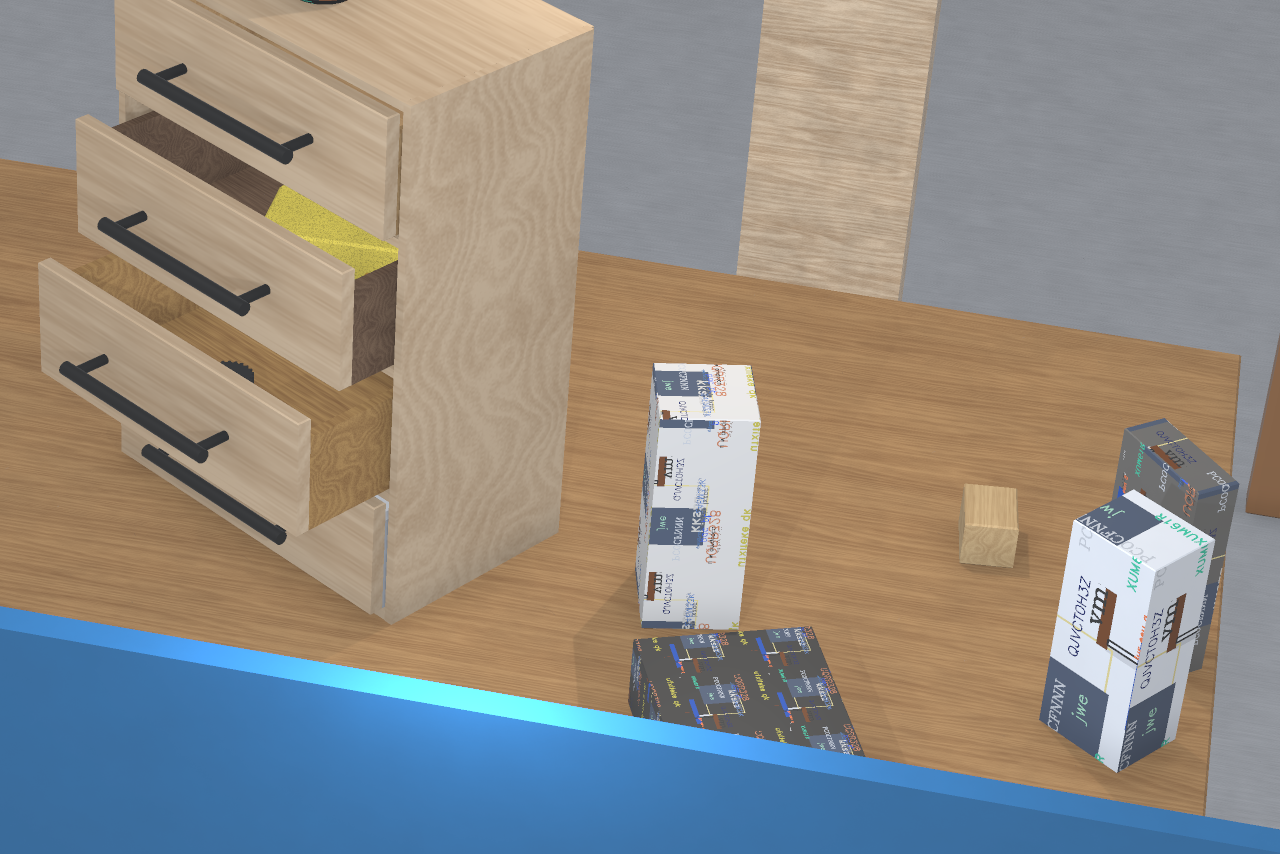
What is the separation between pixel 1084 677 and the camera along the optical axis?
2.473 meters

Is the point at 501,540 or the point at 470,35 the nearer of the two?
the point at 470,35

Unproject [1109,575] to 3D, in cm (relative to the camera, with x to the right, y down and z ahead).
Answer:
(33.1, 10.5, 241.7)

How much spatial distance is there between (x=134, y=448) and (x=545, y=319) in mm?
376

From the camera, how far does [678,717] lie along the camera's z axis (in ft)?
7.891

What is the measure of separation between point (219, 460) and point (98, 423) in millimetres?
309

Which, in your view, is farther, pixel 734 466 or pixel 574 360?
pixel 574 360

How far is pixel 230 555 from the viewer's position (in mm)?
2626

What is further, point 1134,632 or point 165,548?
point 165,548

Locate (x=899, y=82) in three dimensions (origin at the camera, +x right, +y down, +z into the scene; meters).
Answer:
(0.327, -0.434, 4.318)

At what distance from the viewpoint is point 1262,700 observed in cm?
409.7

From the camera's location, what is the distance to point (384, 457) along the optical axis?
249.3cm

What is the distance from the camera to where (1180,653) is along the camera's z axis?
246.2 cm

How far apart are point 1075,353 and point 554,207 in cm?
64.5

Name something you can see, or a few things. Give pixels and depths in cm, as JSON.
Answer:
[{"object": "block", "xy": [988, 525], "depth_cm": 266.4}]

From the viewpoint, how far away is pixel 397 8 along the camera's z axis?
244.3 cm

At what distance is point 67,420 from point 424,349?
1.445 feet

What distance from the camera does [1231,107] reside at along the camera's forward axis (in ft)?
17.583
